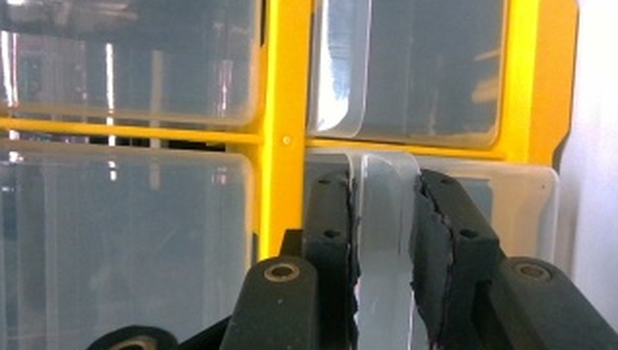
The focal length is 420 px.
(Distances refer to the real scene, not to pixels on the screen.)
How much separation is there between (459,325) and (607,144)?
0.112m

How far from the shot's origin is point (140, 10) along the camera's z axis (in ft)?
0.375

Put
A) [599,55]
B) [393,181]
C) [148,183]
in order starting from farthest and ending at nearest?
[599,55]
[148,183]
[393,181]

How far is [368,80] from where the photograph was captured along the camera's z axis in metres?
0.135

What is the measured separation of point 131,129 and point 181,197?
2.2cm

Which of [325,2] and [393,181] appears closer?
[393,181]

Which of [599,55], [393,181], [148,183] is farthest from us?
[599,55]

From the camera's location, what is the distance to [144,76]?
11.5 cm

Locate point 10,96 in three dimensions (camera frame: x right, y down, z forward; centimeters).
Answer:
(-6.9, -1.8, 10.4)

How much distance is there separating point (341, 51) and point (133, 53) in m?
0.056

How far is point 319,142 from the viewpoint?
130mm

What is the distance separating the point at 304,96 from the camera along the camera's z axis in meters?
0.126

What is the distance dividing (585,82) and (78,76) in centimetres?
16.8

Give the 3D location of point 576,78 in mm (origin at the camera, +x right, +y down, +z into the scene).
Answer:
(104, -37, 157)

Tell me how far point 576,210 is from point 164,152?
5.82 inches

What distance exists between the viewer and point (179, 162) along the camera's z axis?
121mm

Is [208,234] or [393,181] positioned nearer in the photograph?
[393,181]

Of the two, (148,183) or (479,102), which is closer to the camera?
(148,183)

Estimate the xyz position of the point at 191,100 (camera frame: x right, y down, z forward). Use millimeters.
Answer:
(-32, -20, 120)

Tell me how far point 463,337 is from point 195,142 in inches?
3.46

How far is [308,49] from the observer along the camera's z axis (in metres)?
0.126

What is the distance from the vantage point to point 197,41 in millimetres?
120

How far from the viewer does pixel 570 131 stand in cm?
15.8
